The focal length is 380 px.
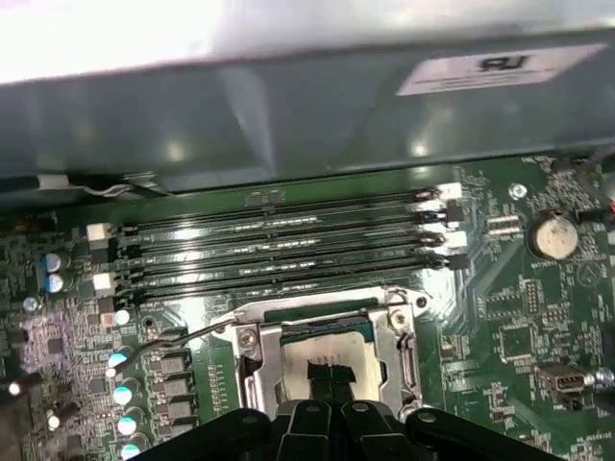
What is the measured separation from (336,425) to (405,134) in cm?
9.1

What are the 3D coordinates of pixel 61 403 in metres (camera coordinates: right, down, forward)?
(-0.113, 0.078, 0.174)

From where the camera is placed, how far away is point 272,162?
13.6 centimetres

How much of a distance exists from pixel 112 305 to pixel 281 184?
0.289 feet

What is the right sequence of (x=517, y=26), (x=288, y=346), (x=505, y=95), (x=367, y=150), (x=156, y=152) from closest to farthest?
(x=517, y=26)
(x=505, y=95)
(x=156, y=152)
(x=367, y=150)
(x=288, y=346)

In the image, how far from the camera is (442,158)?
6.71 inches

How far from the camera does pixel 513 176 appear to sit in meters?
0.182

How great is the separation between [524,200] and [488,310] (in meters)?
0.056

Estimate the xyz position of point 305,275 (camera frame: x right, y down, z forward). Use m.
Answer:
(0.000, 0.018, 0.177)

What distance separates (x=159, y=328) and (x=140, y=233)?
0.147ft

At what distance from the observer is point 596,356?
18.7 cm

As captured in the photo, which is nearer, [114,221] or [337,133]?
[337,133]

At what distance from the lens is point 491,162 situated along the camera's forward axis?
181mm

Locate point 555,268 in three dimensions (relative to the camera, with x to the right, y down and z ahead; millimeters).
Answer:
(122, 16, 185)

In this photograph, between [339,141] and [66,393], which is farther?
[66,393]

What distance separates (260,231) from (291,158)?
0.053 meters

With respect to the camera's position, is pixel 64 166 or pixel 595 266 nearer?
pixel 64 166

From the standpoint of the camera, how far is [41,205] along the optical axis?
0.163 meters

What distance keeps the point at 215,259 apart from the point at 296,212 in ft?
0.141

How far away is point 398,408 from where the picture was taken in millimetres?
175

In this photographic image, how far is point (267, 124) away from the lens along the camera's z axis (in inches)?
3.45

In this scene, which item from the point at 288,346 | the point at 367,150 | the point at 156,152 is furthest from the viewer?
the point at 288,346

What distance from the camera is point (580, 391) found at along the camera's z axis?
0.613 ft
